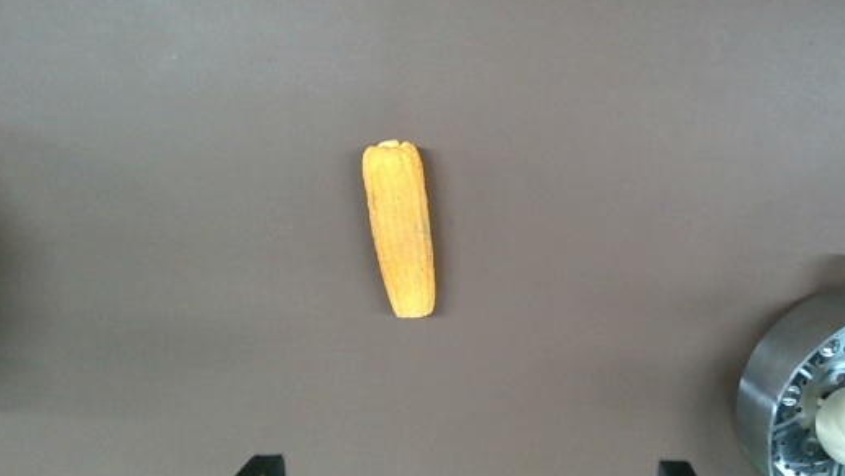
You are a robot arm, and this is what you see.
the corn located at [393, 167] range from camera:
52.5 centimetres
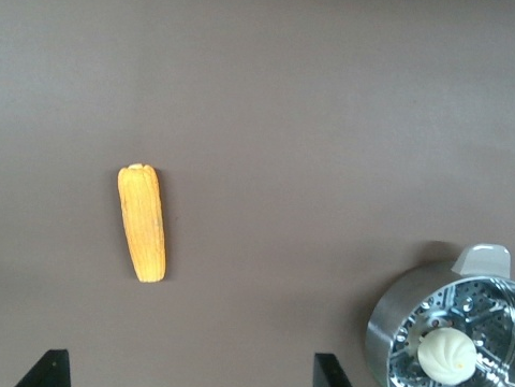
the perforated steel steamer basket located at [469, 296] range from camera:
60.9 centimetres
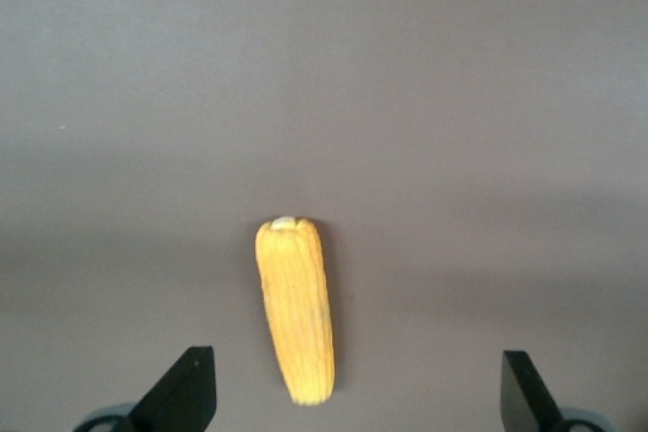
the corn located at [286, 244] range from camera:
36.9 centimetres
